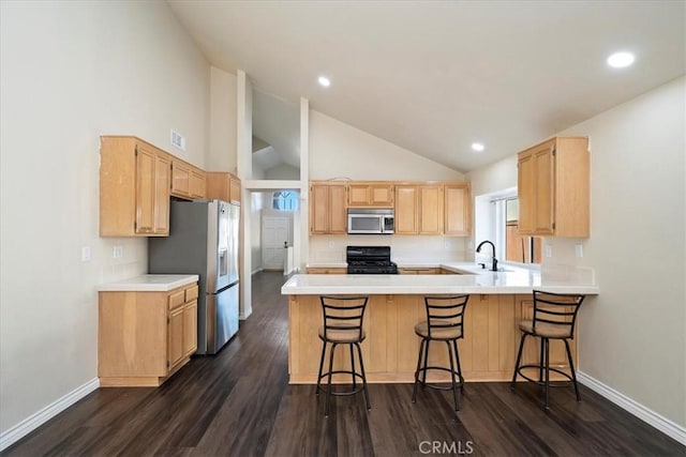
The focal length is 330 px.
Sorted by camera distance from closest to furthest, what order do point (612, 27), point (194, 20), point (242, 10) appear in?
point (612, 27)
point (242, 10)
point (194, 20)

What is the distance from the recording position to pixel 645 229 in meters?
2.48

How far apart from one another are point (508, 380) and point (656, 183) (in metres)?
2.05

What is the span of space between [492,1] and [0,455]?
4.25 m

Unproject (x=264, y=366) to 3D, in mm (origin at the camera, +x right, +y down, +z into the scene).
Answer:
(-830, 1457, 3461)

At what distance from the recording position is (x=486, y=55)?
8.59 ft

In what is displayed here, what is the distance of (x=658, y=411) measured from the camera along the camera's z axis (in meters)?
2.36

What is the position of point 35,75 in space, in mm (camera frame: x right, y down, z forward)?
(-2235, -1115, 2391)

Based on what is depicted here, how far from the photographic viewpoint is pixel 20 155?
2.28 m

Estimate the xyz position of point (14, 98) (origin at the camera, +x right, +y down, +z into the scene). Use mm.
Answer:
(-2236, -883, 2236)

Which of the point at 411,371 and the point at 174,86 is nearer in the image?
the point at 411,371

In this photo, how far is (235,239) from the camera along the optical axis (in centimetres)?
443

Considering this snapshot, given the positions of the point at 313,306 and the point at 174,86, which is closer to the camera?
the point at 313,306

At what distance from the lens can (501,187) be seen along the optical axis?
446 cm

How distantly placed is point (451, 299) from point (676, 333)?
4.87ft

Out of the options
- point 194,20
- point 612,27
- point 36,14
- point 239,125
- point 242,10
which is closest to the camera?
point 612,27

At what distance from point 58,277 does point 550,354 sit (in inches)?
172

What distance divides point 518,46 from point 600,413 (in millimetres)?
2869

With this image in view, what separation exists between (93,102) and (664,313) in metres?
4.90

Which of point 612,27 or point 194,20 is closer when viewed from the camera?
point 612,27

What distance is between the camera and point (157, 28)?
395 cm

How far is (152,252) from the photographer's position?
3766 mm

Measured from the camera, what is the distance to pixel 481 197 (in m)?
5.16
